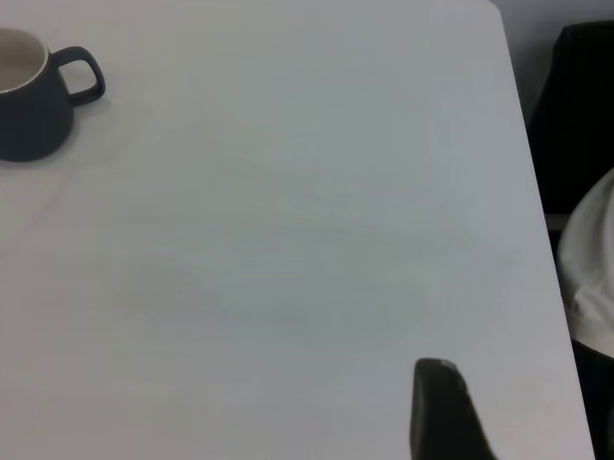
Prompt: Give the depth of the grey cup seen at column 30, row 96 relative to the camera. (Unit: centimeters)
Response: 49.7

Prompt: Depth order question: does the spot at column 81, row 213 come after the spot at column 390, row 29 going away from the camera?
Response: No

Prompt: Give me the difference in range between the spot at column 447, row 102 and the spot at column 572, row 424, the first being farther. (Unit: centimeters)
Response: 16.9

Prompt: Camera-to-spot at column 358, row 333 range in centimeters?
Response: 49.7

